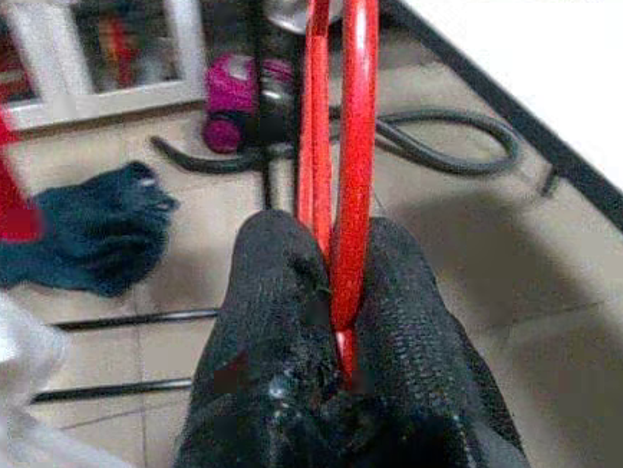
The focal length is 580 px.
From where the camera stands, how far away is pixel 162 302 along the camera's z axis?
108.1 centimetres

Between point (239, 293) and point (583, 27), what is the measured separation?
39.3 cm

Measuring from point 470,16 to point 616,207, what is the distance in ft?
0.600

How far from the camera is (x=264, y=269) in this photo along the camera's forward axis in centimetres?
7.0

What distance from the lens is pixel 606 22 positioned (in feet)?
1.277

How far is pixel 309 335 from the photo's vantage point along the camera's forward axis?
63 mm

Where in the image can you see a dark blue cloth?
(88, 243)

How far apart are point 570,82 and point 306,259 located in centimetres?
31.4

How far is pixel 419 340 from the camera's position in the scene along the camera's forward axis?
0.065m

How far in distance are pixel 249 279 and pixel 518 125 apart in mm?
294

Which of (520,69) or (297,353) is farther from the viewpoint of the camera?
(520,69)

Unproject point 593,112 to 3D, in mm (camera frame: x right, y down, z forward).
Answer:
(149, -64, 312)

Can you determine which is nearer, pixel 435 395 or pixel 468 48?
pixel 435 395

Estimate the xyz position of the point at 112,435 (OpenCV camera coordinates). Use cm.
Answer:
(-30.7, 31.1, 89.1)

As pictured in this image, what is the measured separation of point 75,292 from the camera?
1.101 metres

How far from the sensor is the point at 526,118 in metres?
0.320

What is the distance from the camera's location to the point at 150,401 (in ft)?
3.054
